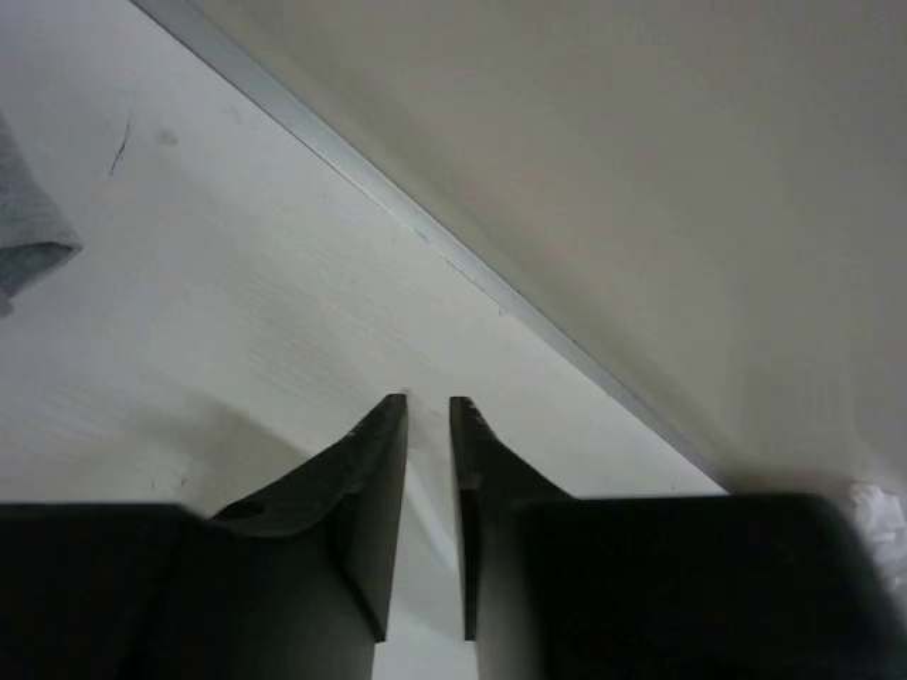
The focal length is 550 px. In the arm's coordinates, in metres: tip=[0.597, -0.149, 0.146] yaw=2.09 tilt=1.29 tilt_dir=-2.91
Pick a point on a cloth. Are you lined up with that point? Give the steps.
Cloth: at (38, 240)
Spot straight below the gripper: (230, 446)
Gap right in the picture ~ -0.082 m
Gap up in the picture ~ 0.055 m
Picture right, in the arm's axes = (cos(yaw), sin(yaw)) = (cos(2.09), sin(2.09)) = (-0.496, 0.868)
Picture up, in the arm's axes = (-sin(yaw), cos(yaw)) = (-0.868, -0.496)
Move = gap right * picture right + gap up * picture up = -0.082 * (-0.496, 0.868) + 0.055 * (-0.868, -0.496) = (-0.007, -0.098) m
New position = tip + move = (0.597, -0.149) + (-0.007, -0.098) = (0.590, -0.247) m
Length of the move = sqrt((-0.007)**2 + (-0.098)**2) = 0.098 m
Lined up (within 0.02 m)? 0.098 >= 0.02, so no
